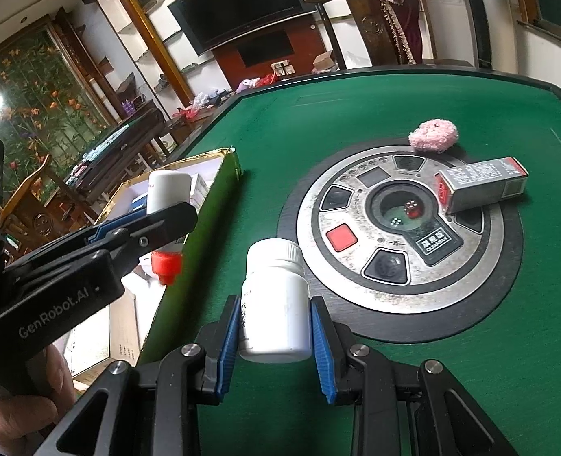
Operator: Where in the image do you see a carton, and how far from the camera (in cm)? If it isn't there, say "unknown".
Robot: (482, 184), 15.0 centimeters
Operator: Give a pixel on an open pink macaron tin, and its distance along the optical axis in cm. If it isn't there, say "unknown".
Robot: unknown
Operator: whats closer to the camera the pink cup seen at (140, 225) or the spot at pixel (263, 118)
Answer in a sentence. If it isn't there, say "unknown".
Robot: unknown
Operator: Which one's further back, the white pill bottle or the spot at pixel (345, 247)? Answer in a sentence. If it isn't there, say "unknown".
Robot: It's the spot at pixel (345, 247).
